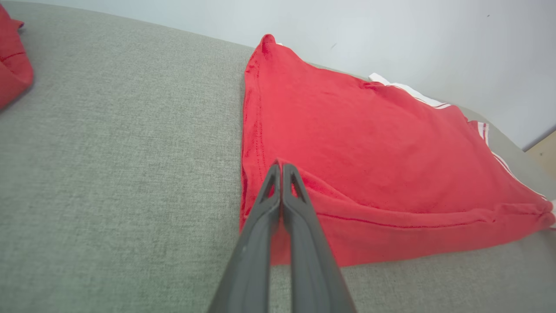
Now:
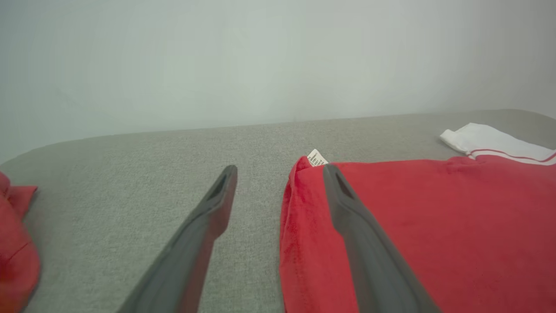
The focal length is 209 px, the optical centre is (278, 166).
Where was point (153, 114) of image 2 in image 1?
[140, 10]
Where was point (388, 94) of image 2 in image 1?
[368, 63]
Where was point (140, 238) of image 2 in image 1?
[132, 80]
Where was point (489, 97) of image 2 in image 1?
[448, 95]
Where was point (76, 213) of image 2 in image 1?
[67, 50]
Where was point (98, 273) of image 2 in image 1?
[92, 91]
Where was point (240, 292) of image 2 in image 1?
[215, 130]
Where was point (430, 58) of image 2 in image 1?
[412, 41]
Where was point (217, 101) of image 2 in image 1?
[210, 16]
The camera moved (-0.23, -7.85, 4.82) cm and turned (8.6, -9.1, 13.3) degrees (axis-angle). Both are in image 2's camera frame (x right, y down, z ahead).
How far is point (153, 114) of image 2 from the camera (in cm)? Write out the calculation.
Same point in image 1: (140, 10)
Lens distortion: too large to triangulate
Depth ≈ 44.6 cm
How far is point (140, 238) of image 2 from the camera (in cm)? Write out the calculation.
Same point in image 1: (132, 80)
Lens distortion: small
Without the rotation = (132, 80) rotated by (-8.6, 9.1, -13.3) degrees = (171, 148)
Parallax in y = 148 − 238 = -90 px
Pixels from centre = 148 − 166 = -18 px
Depth = (focal length × move down − pixels from centre × move ahead) / parallax = (209 × (-7.85) − (-18) × 4.82) / (-90) = (-1640.65 − (-86.76)) / (-90) = -1553.89 / (-90) = 17.3 cm
